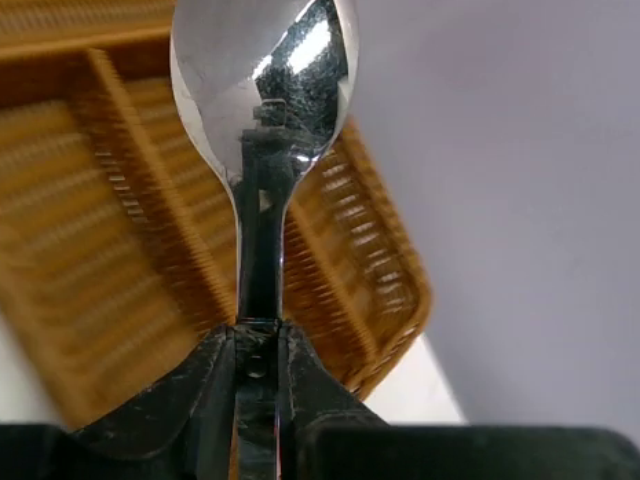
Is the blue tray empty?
The tray is actually brown, not blue, and no items are seen inside its visible compartments.

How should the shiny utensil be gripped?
Grip it firmly by its narrow handle, since the smooth metal can slip.

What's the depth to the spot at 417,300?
0.449 meters

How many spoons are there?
One spoon

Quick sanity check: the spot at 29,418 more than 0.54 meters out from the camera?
no

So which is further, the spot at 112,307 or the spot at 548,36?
the spot at 548,36

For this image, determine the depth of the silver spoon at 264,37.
0.129 meters

